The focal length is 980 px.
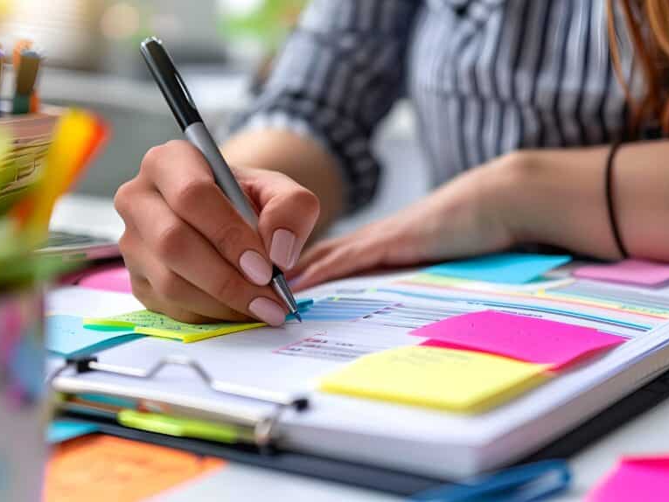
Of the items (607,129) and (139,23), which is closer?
(607,129)

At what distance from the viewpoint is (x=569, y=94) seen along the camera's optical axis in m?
0.78

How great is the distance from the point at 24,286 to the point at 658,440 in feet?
0.78

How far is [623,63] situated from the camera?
74 cm

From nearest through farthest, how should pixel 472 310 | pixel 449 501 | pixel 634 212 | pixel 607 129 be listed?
pixel 449 501 < pixel 472 310 < pixel 634 212 < pixel 607 129

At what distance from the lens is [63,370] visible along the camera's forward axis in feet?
1.36

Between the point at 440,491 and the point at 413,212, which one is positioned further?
the point at 413,212

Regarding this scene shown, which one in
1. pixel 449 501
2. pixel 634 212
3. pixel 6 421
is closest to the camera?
pixel 6 421

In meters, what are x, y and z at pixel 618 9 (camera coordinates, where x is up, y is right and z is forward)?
(0.18, 0.21, 0.73)

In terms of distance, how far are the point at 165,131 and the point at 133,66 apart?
2.49 feet

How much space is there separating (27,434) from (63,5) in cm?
207

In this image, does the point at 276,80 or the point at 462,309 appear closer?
the point at 462,309

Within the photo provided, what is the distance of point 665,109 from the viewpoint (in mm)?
715

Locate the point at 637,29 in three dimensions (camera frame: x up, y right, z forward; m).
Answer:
(0.16, 0.21, 0.68)

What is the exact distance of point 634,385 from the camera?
41cm

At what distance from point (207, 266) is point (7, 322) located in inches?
9.6

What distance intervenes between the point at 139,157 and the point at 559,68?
37cm

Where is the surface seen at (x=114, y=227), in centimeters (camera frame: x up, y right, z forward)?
(2, -17, 74)

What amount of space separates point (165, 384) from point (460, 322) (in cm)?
14

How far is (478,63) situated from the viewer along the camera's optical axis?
814 millimetres

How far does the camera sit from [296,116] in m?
0.91

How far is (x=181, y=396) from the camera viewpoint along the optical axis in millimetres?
367

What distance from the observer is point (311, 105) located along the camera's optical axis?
36.1 inches
